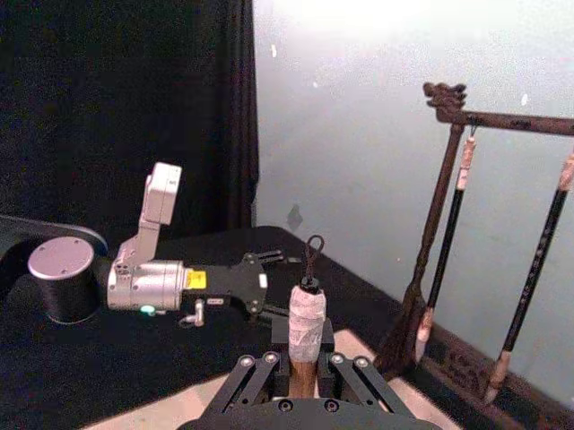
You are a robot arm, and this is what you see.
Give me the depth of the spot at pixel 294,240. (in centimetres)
Approximately 88.9cm
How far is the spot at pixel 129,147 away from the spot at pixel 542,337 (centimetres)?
Approximately 89.9cm
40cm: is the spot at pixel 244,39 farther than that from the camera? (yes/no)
Yes
